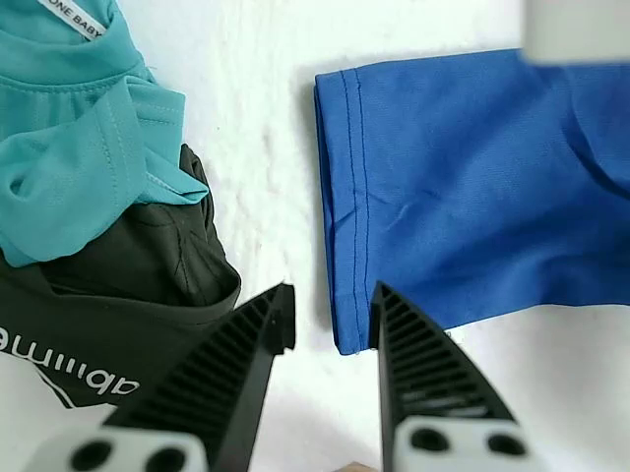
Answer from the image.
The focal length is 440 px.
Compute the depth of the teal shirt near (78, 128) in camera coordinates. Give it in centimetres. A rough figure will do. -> 19 centimetres
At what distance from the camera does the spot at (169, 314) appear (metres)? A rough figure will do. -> 0.21 metres
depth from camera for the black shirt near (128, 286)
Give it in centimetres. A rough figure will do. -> 23 centimetres
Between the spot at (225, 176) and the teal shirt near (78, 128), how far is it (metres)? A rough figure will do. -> 0.08 metres
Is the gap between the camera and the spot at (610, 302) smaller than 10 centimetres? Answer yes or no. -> no
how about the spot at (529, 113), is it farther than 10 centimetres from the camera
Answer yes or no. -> yes
